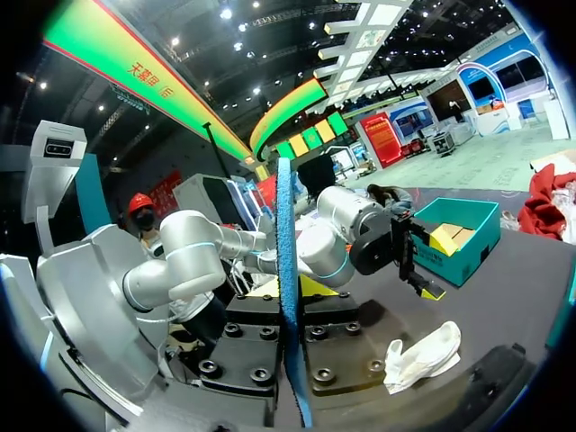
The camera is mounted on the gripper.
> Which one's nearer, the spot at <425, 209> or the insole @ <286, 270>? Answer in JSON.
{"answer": "insole @ <286, 270>"}
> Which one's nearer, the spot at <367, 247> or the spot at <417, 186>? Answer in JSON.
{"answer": "spot at <367, 247>"}
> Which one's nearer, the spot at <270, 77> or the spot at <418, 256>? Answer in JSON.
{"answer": "spot at <418, 256>"}
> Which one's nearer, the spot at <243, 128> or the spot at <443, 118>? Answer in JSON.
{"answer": "spot at <443, 118>"}
